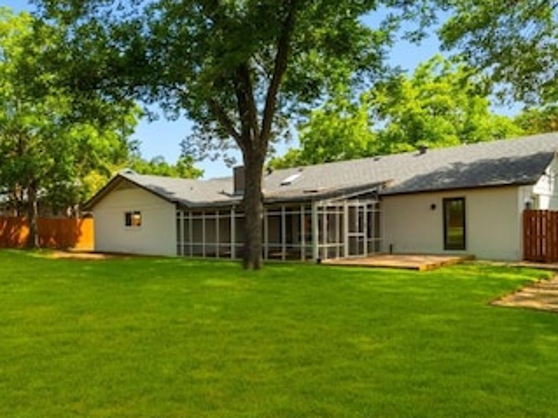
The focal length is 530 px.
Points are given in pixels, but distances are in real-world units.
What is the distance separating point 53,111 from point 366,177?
14.3 m

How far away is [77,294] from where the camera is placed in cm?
965

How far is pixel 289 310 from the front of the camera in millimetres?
8443

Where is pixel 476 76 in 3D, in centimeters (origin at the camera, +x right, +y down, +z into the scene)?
(520, -360, 1550)

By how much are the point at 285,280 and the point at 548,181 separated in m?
10.9

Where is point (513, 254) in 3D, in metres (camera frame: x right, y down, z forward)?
(6.97, 1.41, 17.57)

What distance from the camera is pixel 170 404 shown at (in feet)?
13.8

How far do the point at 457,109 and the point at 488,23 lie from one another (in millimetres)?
20933

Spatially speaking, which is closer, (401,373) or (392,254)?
(401,373)

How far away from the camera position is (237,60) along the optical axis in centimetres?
1251

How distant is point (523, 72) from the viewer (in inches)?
585

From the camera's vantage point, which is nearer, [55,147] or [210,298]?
[210,298]

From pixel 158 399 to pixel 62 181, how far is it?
24444 millimetres

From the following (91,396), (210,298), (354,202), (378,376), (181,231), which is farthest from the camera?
(181,231)

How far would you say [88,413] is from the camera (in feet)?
12.9

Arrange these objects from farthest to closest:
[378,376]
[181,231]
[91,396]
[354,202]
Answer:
[181,231] > [354,202] > [378,376] > [91,396]

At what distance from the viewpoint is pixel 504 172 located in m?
18.2

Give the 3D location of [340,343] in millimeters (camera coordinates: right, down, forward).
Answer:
(675, 1590, 6395)

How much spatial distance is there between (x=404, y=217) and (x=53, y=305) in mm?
14128

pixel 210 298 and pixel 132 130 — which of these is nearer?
pixel 210 298

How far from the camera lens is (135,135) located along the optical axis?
93.9 ft

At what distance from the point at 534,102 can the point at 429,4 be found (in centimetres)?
425

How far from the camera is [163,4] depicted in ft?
44.2
